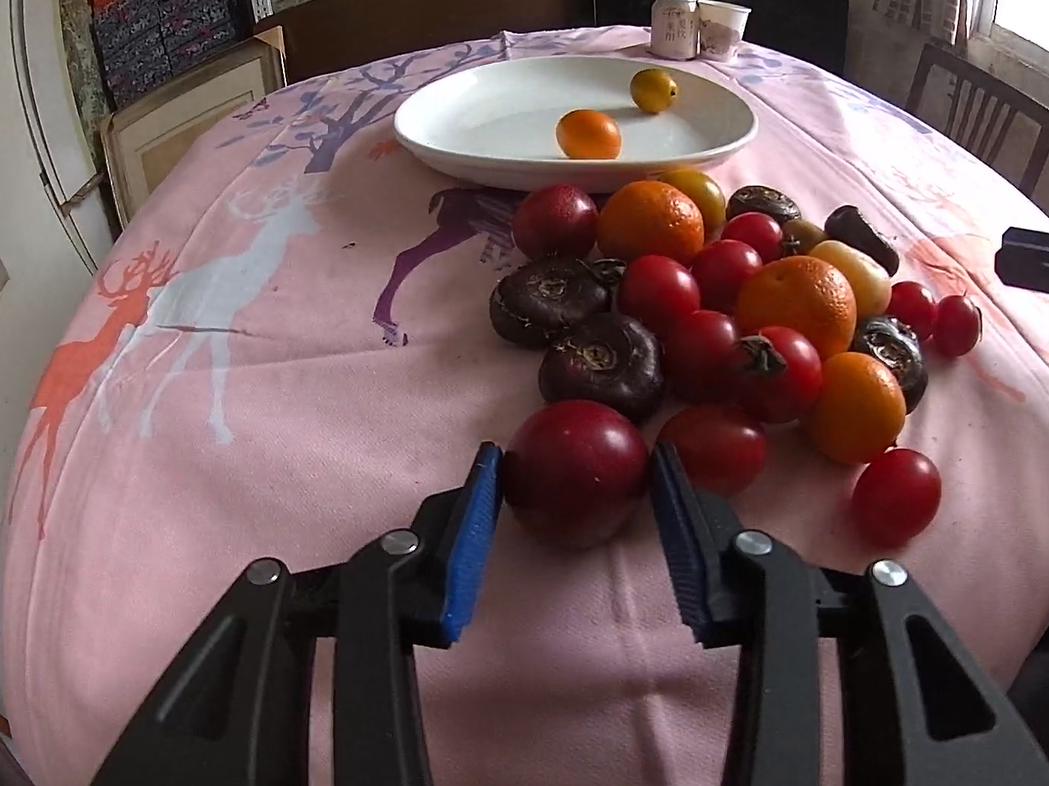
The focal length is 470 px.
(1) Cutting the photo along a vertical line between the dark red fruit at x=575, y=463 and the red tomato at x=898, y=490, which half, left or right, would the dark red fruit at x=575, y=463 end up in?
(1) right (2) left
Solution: 2
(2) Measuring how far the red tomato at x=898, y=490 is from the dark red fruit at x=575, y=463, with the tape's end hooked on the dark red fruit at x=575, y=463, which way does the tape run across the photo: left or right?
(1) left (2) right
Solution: 2
